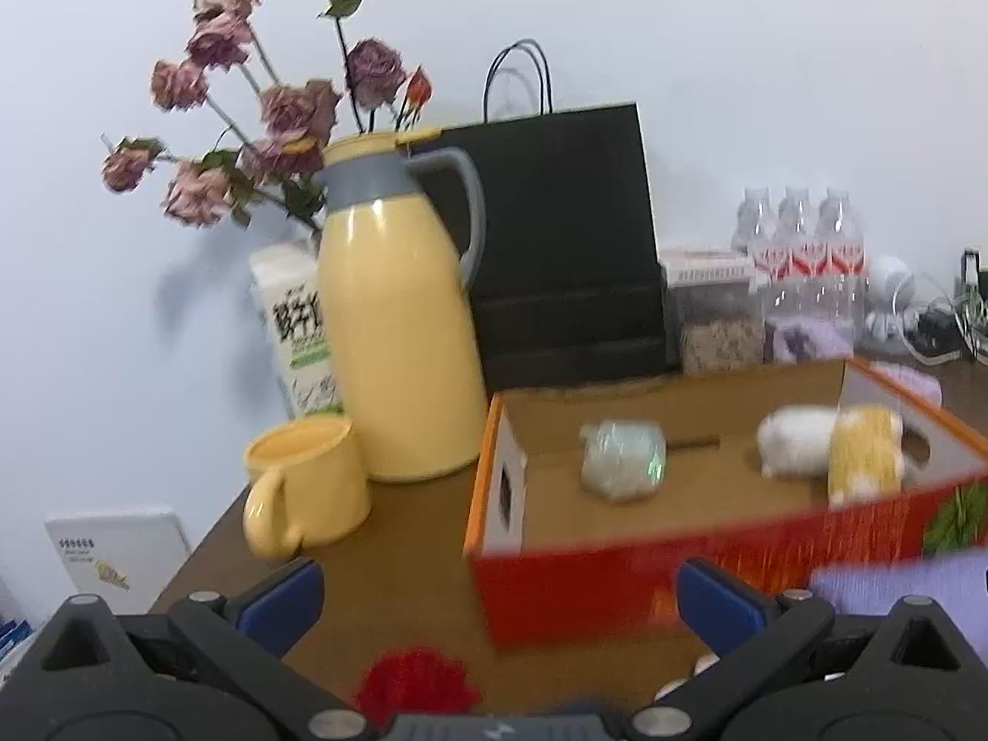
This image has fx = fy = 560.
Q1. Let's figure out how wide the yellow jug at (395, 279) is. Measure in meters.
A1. 0.133 m

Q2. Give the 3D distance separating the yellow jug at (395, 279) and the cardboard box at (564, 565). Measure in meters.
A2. 0.296 m

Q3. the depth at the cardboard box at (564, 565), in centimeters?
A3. 26.4 cm

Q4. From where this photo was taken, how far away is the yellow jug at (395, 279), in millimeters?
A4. 454 mm

